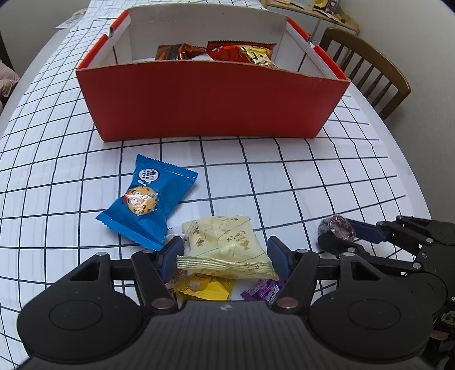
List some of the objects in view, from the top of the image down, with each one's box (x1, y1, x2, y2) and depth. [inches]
1. red cardboard box: [76, 3, 350, 141], 6.7 in
2. brown wooden chair: [320, 27, 411, 121], 24.7 in
3. red snack packet: [207, 41, 276, 68], 8.6 in
4. red snack packet: [155, 43, 206, 60], 9.8 in
5. blue cookie packet: [96, 154, 198, 250], 7.1 in
6. yellow candy wrapper: [177, 216, 278, 280], 5.7 in
7. yellow candy wrapper: [173, 274, 234, 301], 5.6 in
8. purple candy wrapper: [241, 279, 284, 304], 6.9 in

